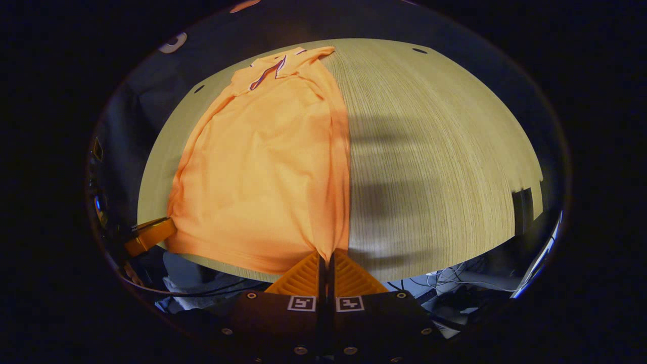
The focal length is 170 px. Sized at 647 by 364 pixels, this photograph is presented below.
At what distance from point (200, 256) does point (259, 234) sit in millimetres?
124

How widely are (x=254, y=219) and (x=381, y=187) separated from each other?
0.444 feet

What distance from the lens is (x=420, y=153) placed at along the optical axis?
0.510 ft

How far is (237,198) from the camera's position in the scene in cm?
17.0

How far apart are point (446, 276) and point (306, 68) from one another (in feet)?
3.998

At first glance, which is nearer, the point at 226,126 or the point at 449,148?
the point at 449,148

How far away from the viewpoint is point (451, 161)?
0.146m

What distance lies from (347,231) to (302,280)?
67 millimetres

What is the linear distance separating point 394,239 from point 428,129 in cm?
15.6

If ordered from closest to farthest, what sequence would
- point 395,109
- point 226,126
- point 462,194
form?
1. point 462,194
2. point 395,109
3. point 226,126

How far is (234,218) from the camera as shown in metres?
0.162

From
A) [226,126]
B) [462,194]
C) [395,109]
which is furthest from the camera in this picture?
[226,126]

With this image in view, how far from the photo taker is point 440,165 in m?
0.147

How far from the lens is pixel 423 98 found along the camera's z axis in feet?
0.596

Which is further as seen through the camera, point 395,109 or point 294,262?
point 395,109

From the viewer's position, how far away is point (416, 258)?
0.124m

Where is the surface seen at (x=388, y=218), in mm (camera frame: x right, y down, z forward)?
(60, 34, 142)

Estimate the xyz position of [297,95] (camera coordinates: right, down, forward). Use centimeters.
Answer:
(-4.0, -15.2, 20.5)

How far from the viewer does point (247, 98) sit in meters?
0.227

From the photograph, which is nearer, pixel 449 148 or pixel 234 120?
pixel 449 148

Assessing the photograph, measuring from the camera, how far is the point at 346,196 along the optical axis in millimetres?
153

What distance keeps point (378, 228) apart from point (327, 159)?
3.56 inches

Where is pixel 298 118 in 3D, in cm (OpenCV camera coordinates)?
(-3.2, -9.8, 18.7)
